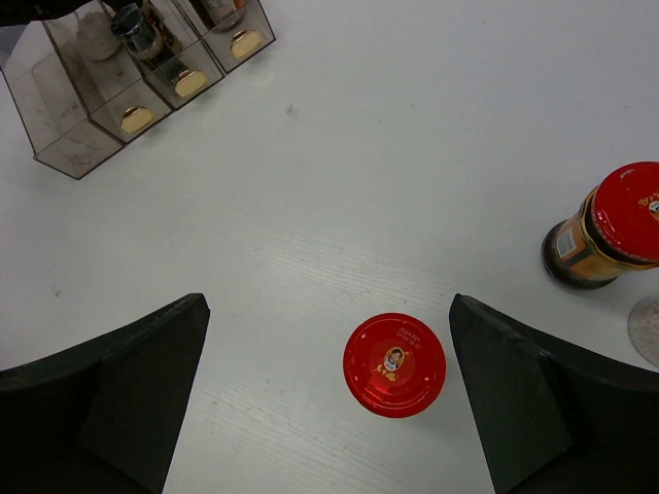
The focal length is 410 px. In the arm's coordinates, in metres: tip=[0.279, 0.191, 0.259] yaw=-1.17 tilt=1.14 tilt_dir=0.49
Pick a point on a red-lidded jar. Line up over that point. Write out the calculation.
Red-lidded jar: pixel (394, 364)
Going straight down, the gripper lands at: (367, 328)
Gap right in the image ≈ 0.017 m
Gap up in the image ≈ -0.024 m
Image right, in the arm's axes = (cos(yaw), sin(yaw)) = (cos(-1.17), sin(-1.17)) = (0.390, -0.921)
Image up, in the arm's axes = (-sin(yaw), cos(yaw)) = (0.921, 0.390)
Move = gap right × image right + gap up × image up = 0.017 × (0.390, -0.921) + (-0.024) × (0.921, 0.390) = (-0.015, -0.025) m
Goal = tip + move = (0.279, 0.191) + (-0.015, -0.025) = (0.264, 0.166) m
Length of the move = √((-0.015)² + (-0.025)²) = 0.029 m
Already lined up (within 0.02 m)? 0.029 ≥ 0.02, so no
